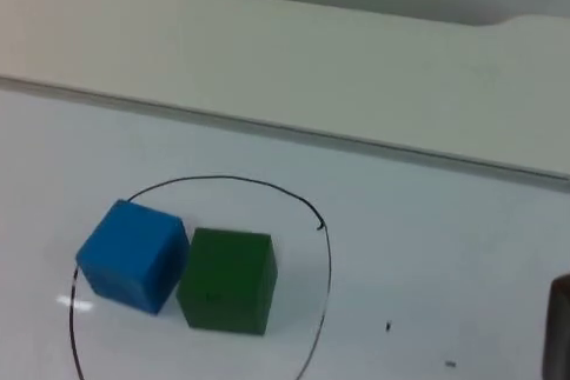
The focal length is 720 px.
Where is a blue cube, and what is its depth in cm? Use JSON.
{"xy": [132, 258], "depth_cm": 44.7}
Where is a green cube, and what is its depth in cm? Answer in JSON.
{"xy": [226, 286], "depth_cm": 43.1}
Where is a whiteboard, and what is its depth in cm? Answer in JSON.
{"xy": [449, 257], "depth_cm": 49.9}
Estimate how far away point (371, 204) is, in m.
0.53
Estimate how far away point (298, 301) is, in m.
0.48
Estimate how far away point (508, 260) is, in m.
0.50
